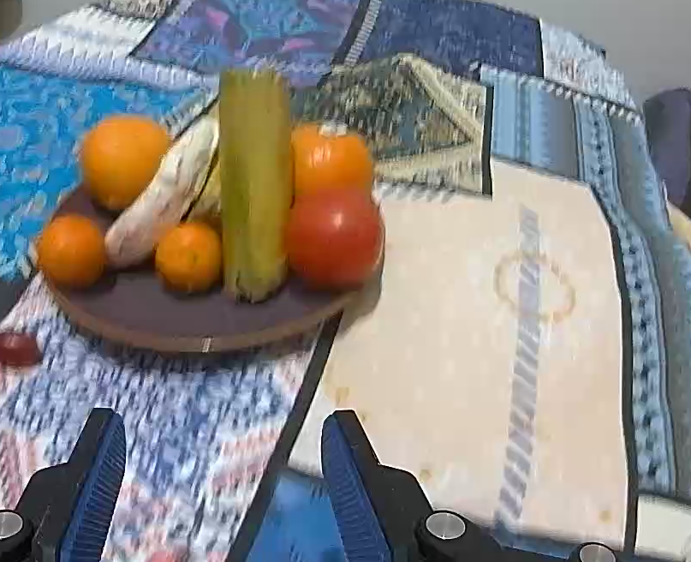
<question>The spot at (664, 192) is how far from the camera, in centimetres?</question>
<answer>about 42.6 cm</answer>
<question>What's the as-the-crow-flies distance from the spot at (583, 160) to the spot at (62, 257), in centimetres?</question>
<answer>about 41.7 cm</answer>
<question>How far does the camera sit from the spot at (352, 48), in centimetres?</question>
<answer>about 52.9 cm</answer>
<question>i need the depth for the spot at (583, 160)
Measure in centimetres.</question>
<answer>about 43.3 cm</answer>
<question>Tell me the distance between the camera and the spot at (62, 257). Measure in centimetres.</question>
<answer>about 23.2 cm</answer>
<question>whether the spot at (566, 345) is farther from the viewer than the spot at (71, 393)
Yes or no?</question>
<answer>yes</answer>
